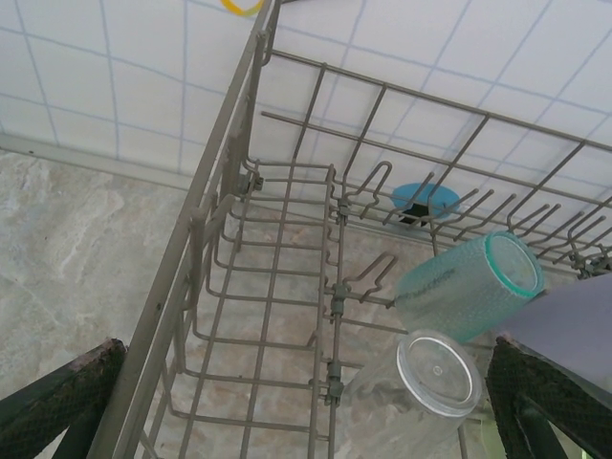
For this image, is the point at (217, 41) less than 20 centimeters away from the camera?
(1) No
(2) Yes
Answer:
(1)
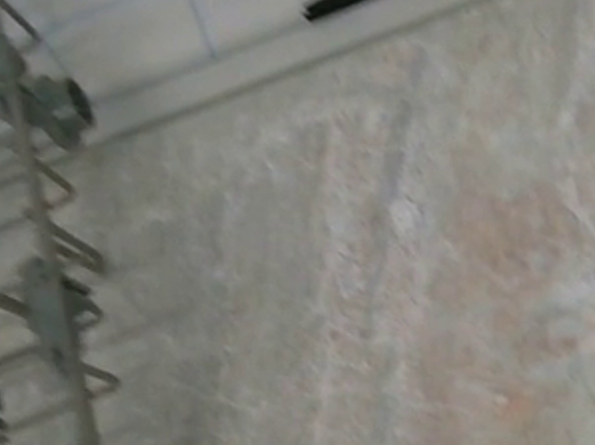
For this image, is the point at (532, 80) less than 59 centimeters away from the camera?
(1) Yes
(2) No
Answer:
(1)
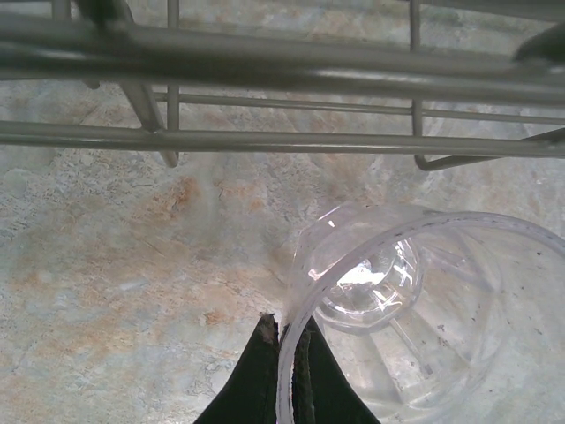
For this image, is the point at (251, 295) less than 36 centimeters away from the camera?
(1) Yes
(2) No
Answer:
(1)
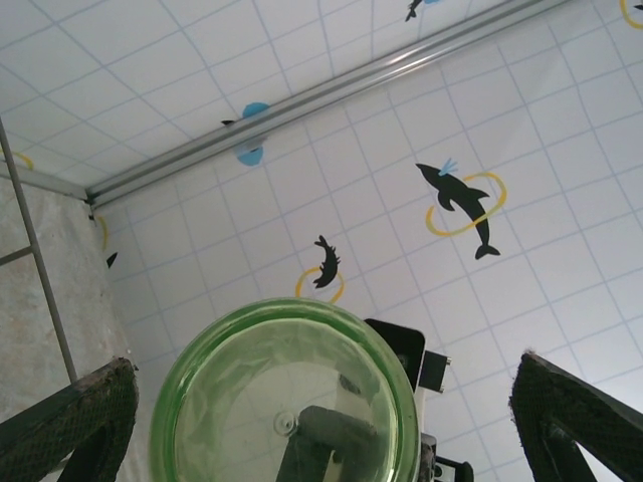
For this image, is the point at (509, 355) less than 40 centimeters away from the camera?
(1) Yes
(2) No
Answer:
(2)
